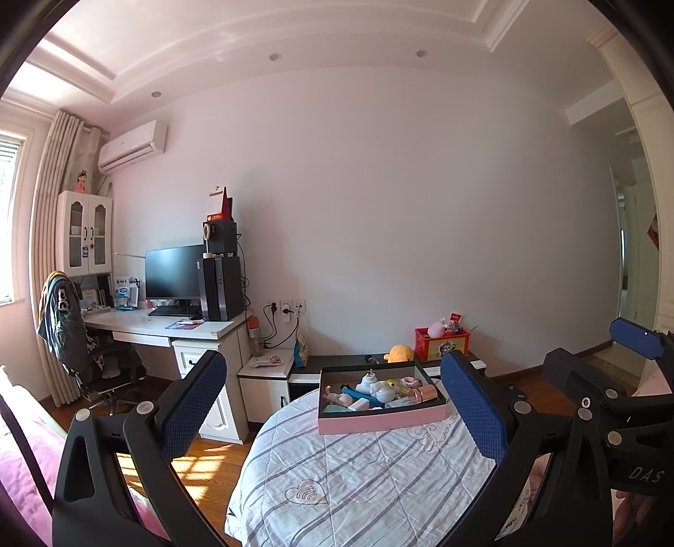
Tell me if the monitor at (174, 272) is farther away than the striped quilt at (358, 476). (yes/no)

Yes

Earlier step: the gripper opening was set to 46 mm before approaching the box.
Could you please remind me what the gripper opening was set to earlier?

The gripper opening was set to 46 mm.

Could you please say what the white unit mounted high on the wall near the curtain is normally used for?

Cooling or heating the room

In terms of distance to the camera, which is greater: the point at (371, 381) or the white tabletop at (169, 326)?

white tabletop

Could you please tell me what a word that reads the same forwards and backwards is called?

A word that reads the same forwards and backwards is called a palindrome.

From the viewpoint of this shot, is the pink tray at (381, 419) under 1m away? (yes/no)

Yes

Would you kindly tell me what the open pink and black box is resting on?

The box is resting on the bed with the white patterned cover.

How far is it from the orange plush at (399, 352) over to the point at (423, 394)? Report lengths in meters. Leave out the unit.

0.96

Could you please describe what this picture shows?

It shows a bright bedroom with a desk and computer by the wall, a bed with a box of small items on it, and dark gripper arms in the foreground.

